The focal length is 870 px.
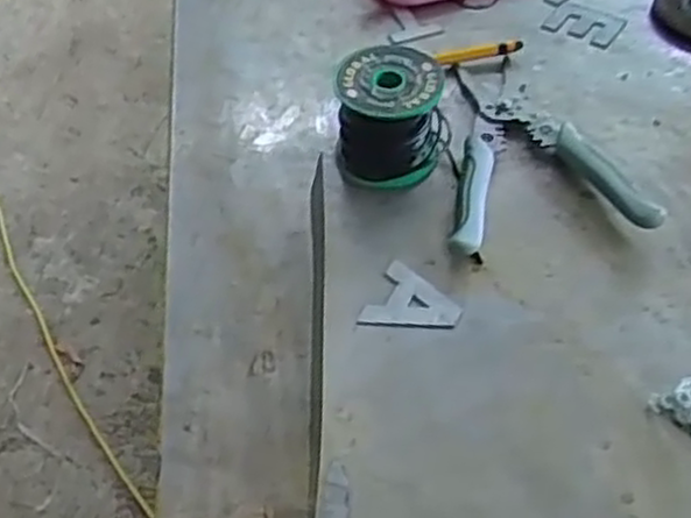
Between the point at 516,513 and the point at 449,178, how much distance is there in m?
0.241

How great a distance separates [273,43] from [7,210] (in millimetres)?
1113

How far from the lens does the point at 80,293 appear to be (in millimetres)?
1525

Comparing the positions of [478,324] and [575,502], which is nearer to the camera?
[575,502]

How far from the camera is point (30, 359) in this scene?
1431mm

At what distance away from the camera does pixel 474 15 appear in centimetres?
73.1

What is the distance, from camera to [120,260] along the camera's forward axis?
156.6 cm

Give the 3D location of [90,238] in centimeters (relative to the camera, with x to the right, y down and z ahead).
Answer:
(-47.6, -3.9, 159.7)

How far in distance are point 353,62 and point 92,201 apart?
1.181 meters

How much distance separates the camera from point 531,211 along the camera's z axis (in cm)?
59.0

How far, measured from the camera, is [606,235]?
0.576 meters

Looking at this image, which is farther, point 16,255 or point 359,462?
point 16,255

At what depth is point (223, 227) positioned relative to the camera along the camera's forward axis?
57.9 cm

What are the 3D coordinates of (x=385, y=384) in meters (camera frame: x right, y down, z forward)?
(0.022, 0.071, 0.497)

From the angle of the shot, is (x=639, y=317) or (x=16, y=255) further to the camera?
(x=16, y=255)

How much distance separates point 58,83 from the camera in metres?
1.913

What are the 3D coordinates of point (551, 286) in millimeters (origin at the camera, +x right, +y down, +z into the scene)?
(125, 17, 545)

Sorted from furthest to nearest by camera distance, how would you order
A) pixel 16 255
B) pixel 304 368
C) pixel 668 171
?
pixel 16 255 > pixel 668 171 > pixel 304 368

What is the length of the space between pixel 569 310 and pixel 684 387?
0.252ft

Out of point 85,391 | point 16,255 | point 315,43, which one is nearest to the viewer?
point 315,43

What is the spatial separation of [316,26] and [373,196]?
20.1 centimetres

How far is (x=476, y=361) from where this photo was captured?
513 mm

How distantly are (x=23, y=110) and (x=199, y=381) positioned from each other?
153.4cm
